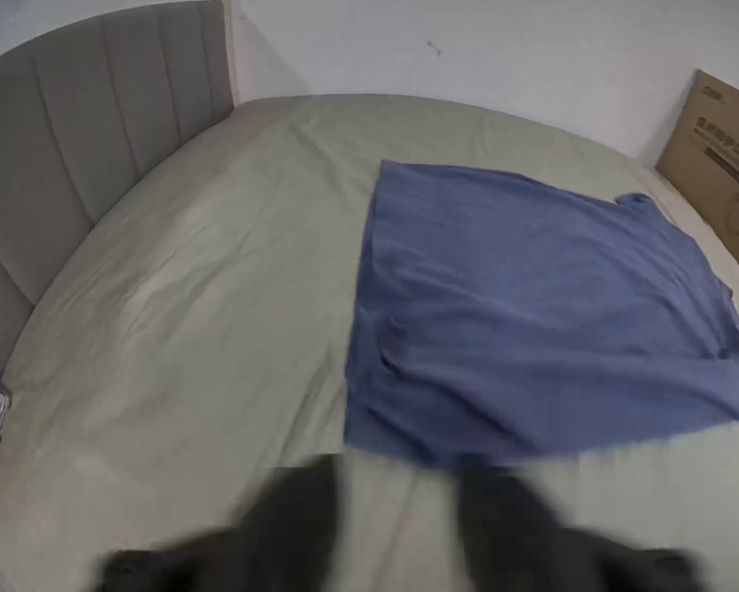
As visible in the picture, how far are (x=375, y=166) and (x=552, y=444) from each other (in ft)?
1.320

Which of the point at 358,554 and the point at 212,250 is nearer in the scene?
the point at 358,554

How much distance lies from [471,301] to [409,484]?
15.4cm

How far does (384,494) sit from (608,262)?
368mm

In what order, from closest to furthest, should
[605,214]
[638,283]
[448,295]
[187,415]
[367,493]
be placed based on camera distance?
[367,493] < [187,415] < [448,295] < [638,283] < [605,214]

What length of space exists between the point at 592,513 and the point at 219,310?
32.6cm

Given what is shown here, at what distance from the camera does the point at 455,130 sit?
22.41 inches

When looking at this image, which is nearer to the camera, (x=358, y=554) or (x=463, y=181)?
(x=358, y=554)

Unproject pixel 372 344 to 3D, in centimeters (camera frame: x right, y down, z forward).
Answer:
(0.2, 3.5, 21.7)

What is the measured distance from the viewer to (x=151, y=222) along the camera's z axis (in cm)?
34.5

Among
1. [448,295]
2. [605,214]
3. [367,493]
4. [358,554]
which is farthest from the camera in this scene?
[605,214]

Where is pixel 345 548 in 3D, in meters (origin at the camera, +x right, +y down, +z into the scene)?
(-0.016, 0.134, 0.126)

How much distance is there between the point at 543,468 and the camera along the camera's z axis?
0.154 meters

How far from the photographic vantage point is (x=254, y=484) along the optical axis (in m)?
0.151

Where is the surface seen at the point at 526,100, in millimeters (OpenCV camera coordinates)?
(465, -627, 743)

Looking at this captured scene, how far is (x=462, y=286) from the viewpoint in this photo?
0.853 feet

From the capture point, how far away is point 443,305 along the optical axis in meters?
0.238

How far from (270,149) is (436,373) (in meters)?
0.466

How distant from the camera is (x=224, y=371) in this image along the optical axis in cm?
20.3

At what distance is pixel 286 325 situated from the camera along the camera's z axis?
23.1 cm

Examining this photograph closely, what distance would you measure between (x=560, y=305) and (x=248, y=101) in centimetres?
101.3

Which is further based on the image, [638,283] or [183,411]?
[638,283]

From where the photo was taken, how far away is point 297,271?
0.271 metres
